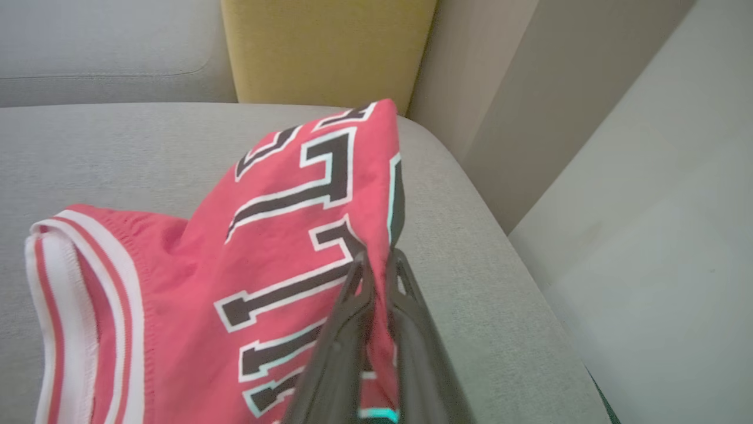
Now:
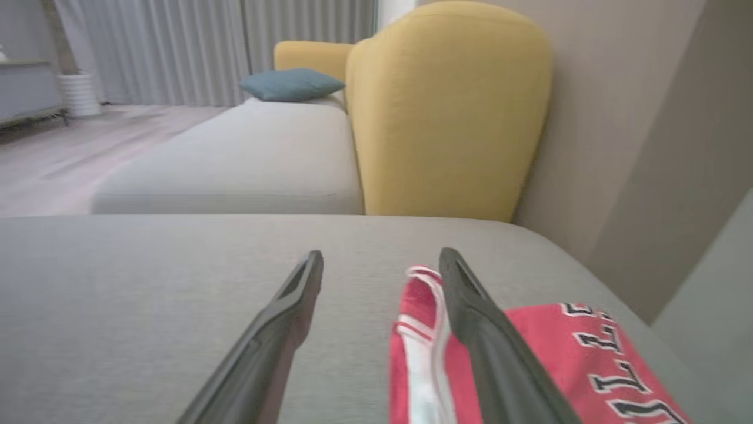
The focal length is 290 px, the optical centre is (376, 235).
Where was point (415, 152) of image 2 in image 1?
[277, 13]
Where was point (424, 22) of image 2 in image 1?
out of view
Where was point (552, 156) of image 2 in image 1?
[448, 30]
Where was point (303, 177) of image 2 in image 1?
[139, 47]
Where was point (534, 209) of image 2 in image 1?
[428, 97]
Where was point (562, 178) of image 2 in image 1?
[455, 60]
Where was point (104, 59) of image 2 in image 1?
out of view
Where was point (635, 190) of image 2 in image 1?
[520, 79]
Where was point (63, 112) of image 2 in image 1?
out of view
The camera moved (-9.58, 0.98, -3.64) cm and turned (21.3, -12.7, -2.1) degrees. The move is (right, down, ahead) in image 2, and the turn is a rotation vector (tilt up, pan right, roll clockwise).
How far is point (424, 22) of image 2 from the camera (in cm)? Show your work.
In image 1: out of view, so can't triangulate
Depth by eye ≈ 43.7 cm
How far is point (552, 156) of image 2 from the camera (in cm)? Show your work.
In image 1: (448, 30)
Lens distortion: small
Without the rotation = (448, 30) rotated by (-21.3, 12.7, 2.1) degrees = (508, 157)
Disparity in x = 508 - 552 = -44 px
Pixels from centre = 508 - 376 = 132 px
Depth = (focal length · move right - pixels from centre · move ahead) / disparity = (290 · (-9.58) - 132 · (-3.64)) / (-44) = (-2778.2 - (-480.48)) / (-44) = -2297.72 / (-44) = 52.2 cm
